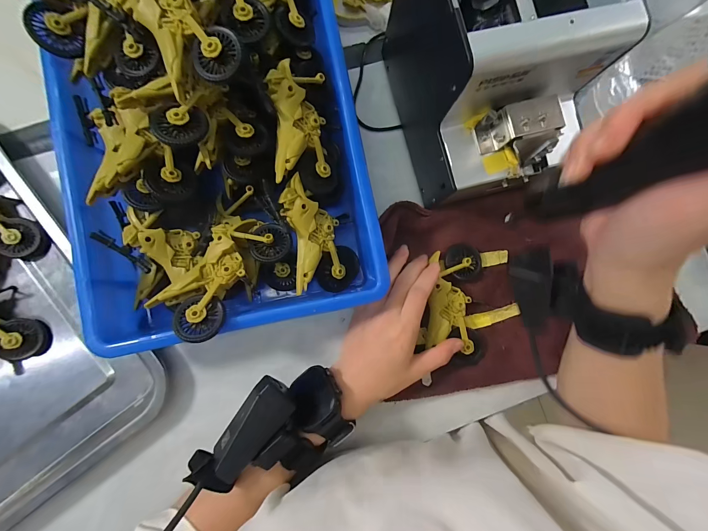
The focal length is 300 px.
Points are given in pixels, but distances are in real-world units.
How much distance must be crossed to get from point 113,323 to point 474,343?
0.33 m

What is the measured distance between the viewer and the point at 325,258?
28.4cm

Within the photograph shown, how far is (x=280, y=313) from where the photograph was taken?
25.5cm

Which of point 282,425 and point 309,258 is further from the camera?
point 309,258

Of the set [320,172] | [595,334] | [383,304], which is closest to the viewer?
[595,334]

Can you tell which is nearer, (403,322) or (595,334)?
(595,334)

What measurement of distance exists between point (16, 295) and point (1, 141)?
14.9 cm

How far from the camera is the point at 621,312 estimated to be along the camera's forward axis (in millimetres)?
180

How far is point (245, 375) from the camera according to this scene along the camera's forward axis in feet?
0.99

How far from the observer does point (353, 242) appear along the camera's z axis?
1.019 ft

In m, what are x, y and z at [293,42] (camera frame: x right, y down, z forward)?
(-0.054, -0.200, 0.270)

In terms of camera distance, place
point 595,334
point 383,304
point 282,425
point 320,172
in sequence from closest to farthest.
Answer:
point 595,334 < point 282,425 < point 320,172 < point 383,304

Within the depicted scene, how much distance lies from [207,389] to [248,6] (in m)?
0.33

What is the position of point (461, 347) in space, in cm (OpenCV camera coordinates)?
(10.2, 7.7, 28.4)

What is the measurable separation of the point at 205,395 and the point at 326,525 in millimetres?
173

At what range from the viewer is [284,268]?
0.959 feet

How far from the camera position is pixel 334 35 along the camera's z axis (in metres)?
0.27

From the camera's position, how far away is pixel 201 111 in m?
0.23

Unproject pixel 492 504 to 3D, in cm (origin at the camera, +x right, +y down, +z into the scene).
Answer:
(8.5, 14.6, 18.4)

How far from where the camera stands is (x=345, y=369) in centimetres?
27.5

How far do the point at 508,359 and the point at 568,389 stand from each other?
0.180 feet

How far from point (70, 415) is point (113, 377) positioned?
48mm

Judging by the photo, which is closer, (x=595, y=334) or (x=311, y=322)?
(x=595, y=334)
